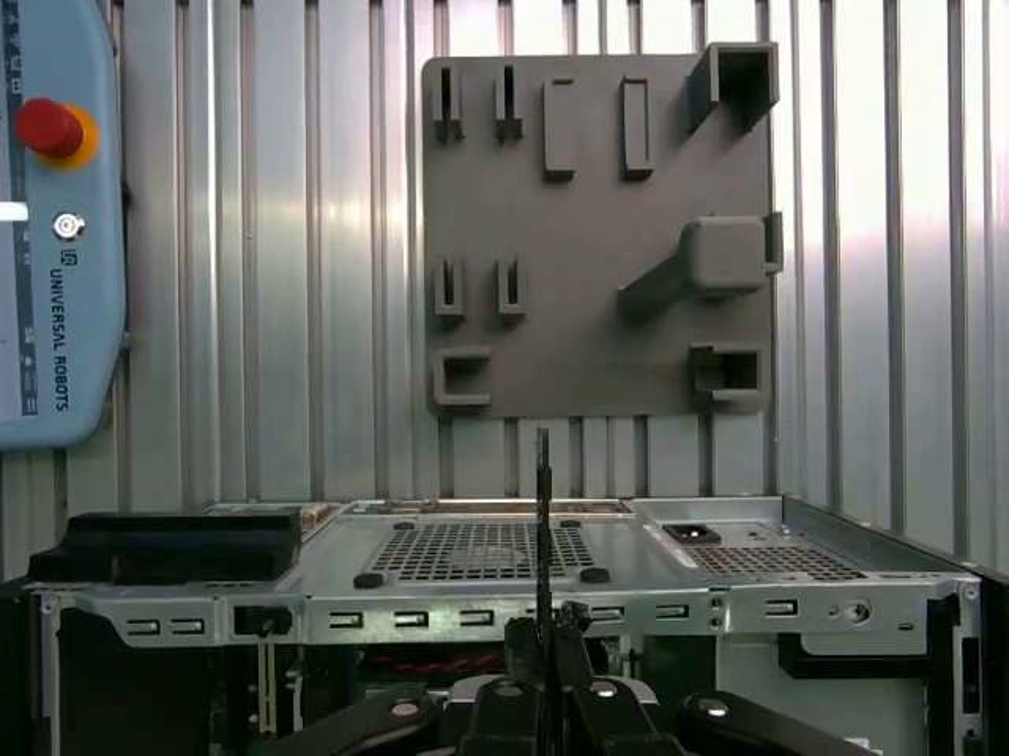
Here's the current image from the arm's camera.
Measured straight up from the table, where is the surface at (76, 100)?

1.3 inches

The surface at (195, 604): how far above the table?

6.6 inches

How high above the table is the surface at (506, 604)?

6.6 inches

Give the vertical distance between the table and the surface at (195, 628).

6.6 inches

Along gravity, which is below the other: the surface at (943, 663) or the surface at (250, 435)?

the surface at (250, 435)

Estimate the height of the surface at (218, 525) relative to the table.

5.2 inches

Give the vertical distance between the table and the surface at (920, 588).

6.5 inches

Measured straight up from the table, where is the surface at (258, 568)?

5.8 inches

